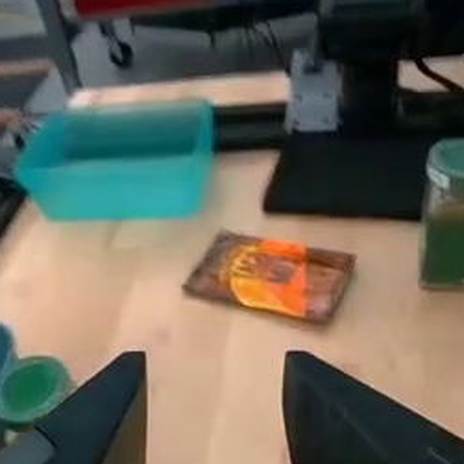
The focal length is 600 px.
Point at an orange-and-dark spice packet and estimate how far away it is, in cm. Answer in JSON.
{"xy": [285, 278], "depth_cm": 48.3}
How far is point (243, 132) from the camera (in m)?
0.651
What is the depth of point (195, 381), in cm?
43.9
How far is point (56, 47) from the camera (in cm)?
238.2
